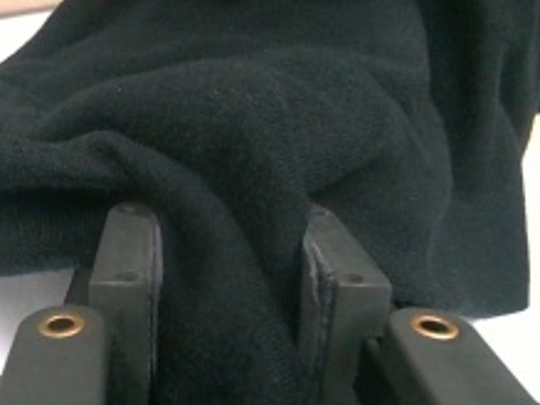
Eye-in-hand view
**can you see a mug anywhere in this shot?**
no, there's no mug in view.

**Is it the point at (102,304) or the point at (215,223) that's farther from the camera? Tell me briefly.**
Probably the point at (215,223).

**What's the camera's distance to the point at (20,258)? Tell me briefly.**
Depth: 0.102 m.

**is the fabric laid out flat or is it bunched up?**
bunched up and wrinkled

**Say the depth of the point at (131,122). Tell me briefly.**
0.101 m or so.

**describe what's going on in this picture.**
a big piece of dark fabric fills most of the view, with loose folds running through it. two dark gripper fingers reach in from the bottom, with brass-coloured rings on the parts beside them. bits of a pale surface show around the edges.

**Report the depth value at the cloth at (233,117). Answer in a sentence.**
It's 0.098 m away.

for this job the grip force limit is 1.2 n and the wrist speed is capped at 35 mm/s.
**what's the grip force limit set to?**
the grip force limit is 1.2 n.

